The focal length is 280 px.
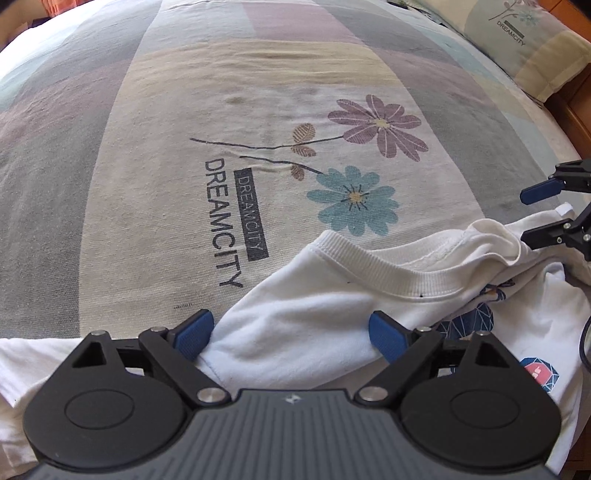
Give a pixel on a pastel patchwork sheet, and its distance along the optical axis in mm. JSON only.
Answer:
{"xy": [185, 122], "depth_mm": 211}

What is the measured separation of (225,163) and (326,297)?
12.9 centimetres

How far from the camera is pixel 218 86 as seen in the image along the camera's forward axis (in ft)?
0.79

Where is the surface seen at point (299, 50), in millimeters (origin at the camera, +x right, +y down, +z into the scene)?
(9, -265, 297)

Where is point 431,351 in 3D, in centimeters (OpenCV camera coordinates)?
(4.5, 3.3, 7.7)

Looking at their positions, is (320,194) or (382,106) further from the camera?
(382,106)

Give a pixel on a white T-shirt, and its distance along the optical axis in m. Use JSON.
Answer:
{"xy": [318, 332], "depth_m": 0.131}

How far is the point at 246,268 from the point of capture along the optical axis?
0.552 ft

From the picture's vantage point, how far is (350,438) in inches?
1.83

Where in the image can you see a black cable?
(582, 354)

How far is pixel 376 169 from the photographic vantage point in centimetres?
22.3

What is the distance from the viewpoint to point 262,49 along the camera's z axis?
0.937ft

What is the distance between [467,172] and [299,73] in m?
0.22

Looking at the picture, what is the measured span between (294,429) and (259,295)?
0.309 ft

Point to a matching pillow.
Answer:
[525, 41]

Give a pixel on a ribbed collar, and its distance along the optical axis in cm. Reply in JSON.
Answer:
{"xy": [388, 270], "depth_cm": 14.7}

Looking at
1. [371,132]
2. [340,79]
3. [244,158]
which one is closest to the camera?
[244,158]

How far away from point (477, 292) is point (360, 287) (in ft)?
0.29

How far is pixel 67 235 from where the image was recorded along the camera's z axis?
153mm

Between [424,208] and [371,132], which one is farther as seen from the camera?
[371,132]

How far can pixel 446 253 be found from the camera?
6.32 inches

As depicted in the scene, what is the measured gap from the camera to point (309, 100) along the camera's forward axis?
9.91 inches
